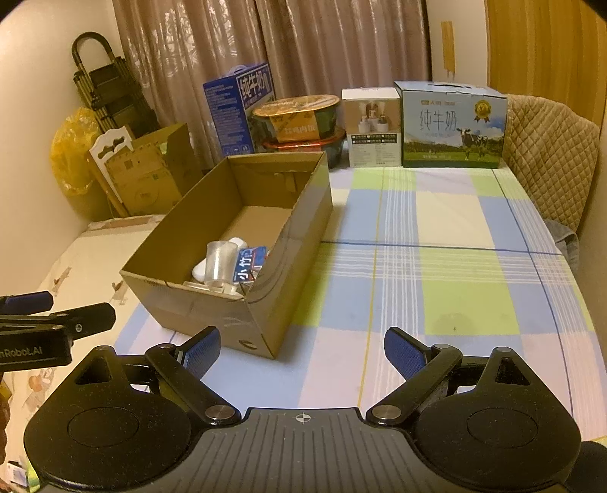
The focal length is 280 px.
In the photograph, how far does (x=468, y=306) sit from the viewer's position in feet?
1.170

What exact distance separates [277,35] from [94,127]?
3.637 ft

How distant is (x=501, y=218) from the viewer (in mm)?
469

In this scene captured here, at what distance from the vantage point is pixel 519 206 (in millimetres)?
482

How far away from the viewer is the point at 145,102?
62.01 inches

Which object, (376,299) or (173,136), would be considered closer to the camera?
(376,299)

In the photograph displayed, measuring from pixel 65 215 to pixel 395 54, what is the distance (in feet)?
6.805

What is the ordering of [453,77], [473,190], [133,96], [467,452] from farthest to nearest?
[133,96] > [453,77] > [473,190] > [467,452]

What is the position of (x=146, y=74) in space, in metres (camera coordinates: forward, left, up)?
(1.427, 1.098, 1.310)

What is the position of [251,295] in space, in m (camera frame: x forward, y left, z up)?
(0.274, 0.051, -0.033)

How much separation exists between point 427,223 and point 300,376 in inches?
13.99

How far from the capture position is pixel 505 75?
0.507m

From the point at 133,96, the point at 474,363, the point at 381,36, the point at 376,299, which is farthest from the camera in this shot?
the point at 133,96

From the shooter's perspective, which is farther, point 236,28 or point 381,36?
point 236,28

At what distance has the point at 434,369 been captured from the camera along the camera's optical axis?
0.239 ft

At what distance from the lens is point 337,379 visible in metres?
0.323

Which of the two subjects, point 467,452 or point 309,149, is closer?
point 467,452

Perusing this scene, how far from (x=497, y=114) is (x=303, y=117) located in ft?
1.530

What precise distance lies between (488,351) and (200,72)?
1.902 m

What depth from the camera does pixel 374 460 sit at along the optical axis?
0.138ft

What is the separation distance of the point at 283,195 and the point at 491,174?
521 millimetres

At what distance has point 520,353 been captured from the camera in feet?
0.929

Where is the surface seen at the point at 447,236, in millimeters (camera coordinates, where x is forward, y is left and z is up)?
(461, -256, 45)
